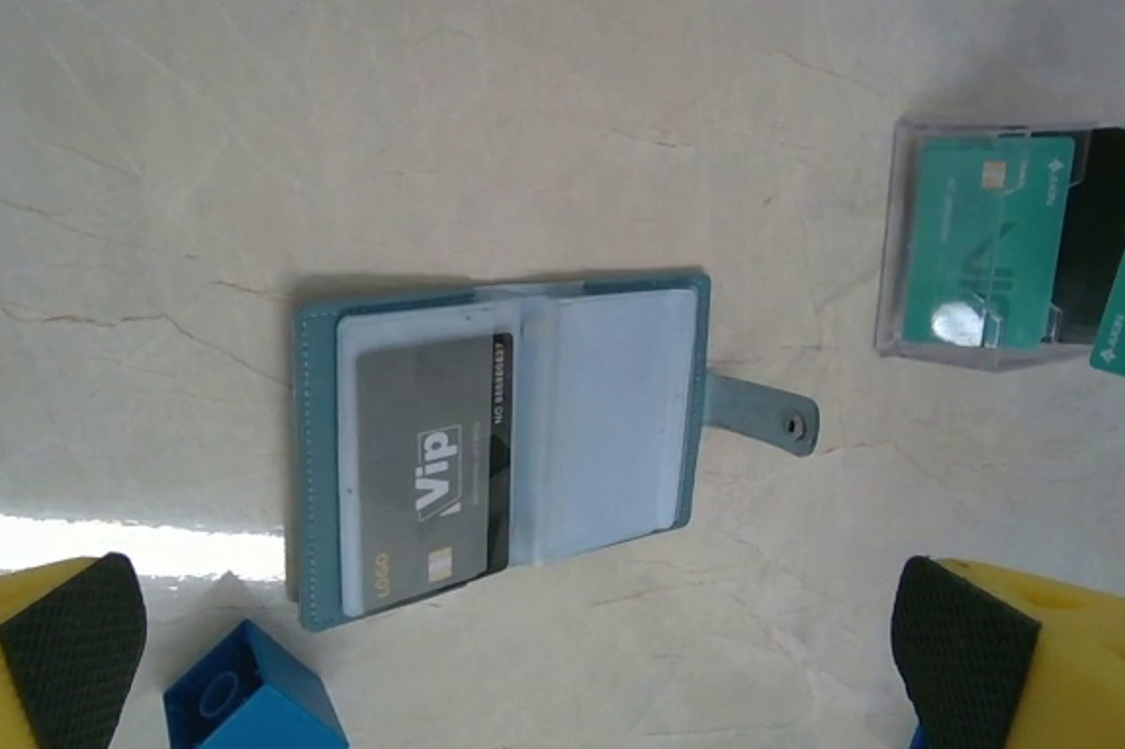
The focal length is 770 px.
What's the distance from my viewpoint to the mint-green credit card at column 989, row 200 (inches)? Just the number. -> 12.6
Tell me the distance between the card holder at column 611, row 409 and the mint-green credit card at column 989, row 200. Report lengths in inches. Just the number. -> 7.5
